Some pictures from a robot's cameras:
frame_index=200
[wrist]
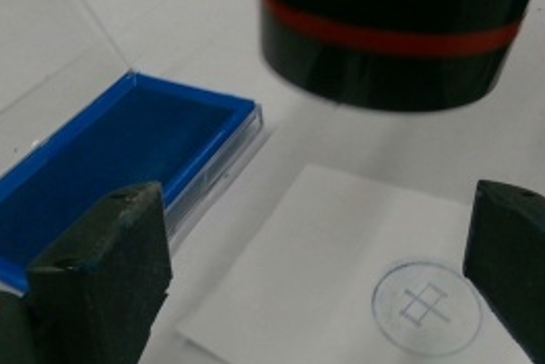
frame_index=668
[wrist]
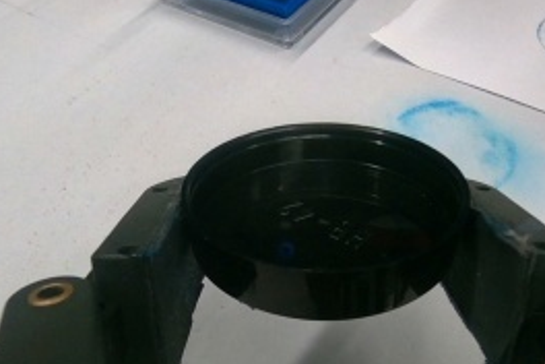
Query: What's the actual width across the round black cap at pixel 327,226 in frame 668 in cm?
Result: 4.9 cm
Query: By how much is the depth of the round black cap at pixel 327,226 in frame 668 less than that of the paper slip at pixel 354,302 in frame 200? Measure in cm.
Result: 7.8 cm
